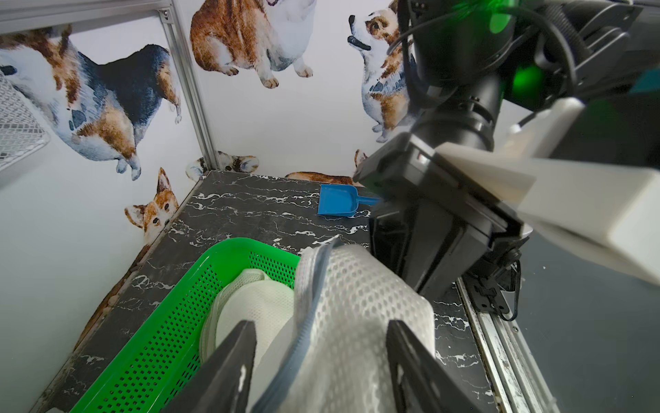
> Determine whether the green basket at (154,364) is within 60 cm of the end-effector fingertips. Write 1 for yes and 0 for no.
1
